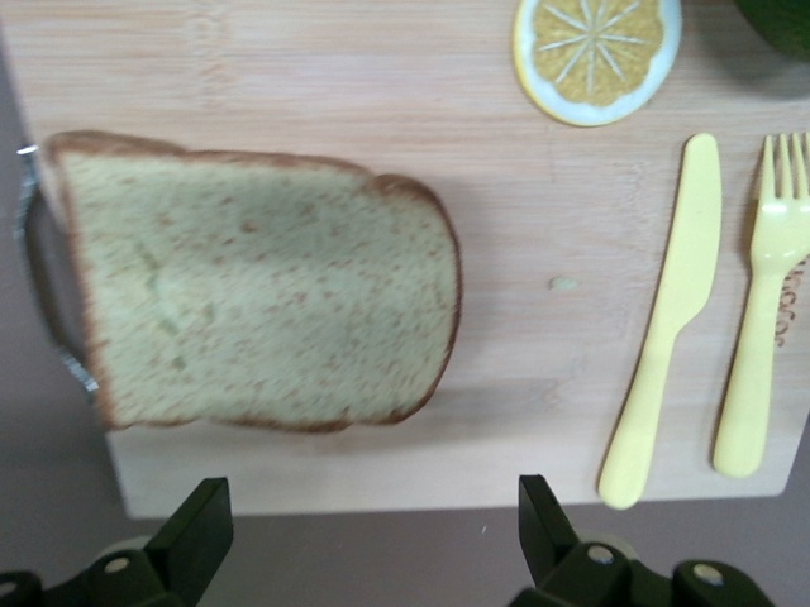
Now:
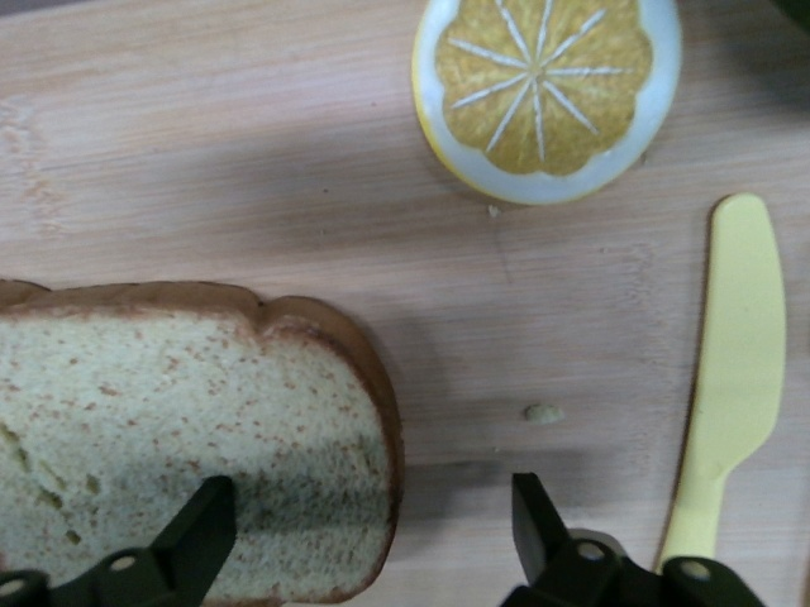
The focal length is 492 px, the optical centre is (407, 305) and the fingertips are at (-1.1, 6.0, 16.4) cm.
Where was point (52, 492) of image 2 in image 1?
[172, 320]
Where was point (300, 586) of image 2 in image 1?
[366, 408]
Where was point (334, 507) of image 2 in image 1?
[407, 337]
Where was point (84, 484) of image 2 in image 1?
[203, 312]
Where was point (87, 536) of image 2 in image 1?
[193, 362]
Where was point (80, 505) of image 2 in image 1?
[195, 331]
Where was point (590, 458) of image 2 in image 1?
[588, 321]
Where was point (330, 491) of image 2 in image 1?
[407, 323]
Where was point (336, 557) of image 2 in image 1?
[401, 381]
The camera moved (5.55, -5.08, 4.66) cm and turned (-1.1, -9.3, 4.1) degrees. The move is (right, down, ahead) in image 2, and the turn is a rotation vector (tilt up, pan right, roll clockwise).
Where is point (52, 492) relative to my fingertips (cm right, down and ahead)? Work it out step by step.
In image 1: (172, 320)
Lens distortion: small
With the camera's turn undone = (172, 320) rotated by (1.1, 9.3, -4.1) degrees = (265, 323)
Shift in x = 265 - 52 = 213 px
Pixels from centre = 265 - 407 = -142 px
Depth = (focal length · move right - pixels from centre · move ahead) / shift = (492 · 5.55 - (-142) · 4.66) / 213 = (2730.6 - (-661.72)) / 213 = 3392.32 / 213 = 15.9 cm
Right of the camera = (x - centre x) · depth / focal length = (52 - 407) · 15.9 / 492 = -11.5 cm
Down from the camera = (y - centre y) · depth / focal length = (492 - 305) · 15.9 / 492 = 6.0 cm
Offset = (right, down, depth) - fingertips = (-11.5, 6.0, 15.9) - (-1.1, 6.0, 16.4) = (-10.4, 0.0, -0.5) cm
Between the fingers? no
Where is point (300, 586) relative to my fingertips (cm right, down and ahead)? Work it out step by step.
In image 1: (366, 408)
Lens distortion: small
With the camera's turn undone = (366, 408) rotated by (1.1, 9.3, -4.1) degrees = (453, 398)
Shift in y = 398 - 586 = -188 px
Pixels from centre = 398 - 305 = 93 px
Depth = (focal length · move down - pixels from centre · move ahead) / shift = (492 · (-5.08) - 93 · 4.66) / (-188) = (-2499.36 - 433.38) / (-188) = -2932.74 / (-188) = 15.6 cm
Right of the camera = (x - centre x) · depth / focal length = (300 - 407) · 15.6 / 492 = -3.4 cm
Down from the camera = (y - centre y) · depth / focal length = (586 - 305) · 15.6 / 492 = 8.9 cm
Offset = (right, down, depth) - fingertips = (-3.4, 8.9, 15.6) - (-1.1, 6.0, 16.4) = (-2.3, 2.9, -0.8) cm
Between the fingers? no
